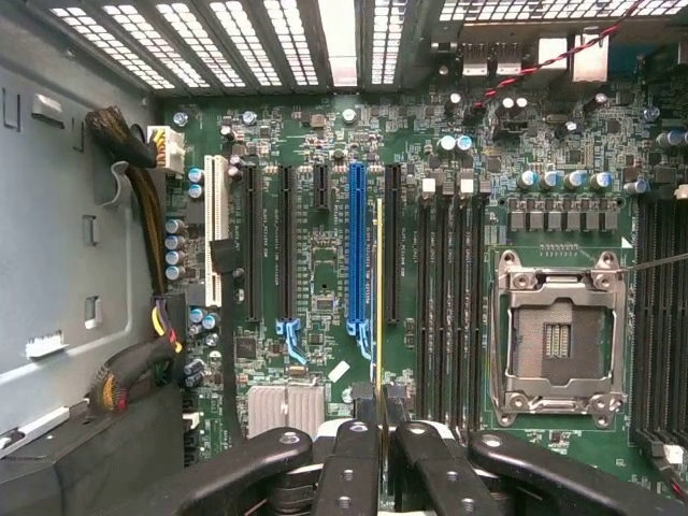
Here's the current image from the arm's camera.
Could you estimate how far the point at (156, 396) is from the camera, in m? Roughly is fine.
0.21 meters.
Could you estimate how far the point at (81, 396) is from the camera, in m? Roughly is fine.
0.19 meters.
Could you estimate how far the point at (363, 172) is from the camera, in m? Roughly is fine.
0.24 meters.
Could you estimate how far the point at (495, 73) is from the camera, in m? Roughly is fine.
0.23 meters.
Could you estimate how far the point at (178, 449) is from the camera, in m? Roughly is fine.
0.23 meters.
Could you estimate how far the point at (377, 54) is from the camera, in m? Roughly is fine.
0.20 meters.
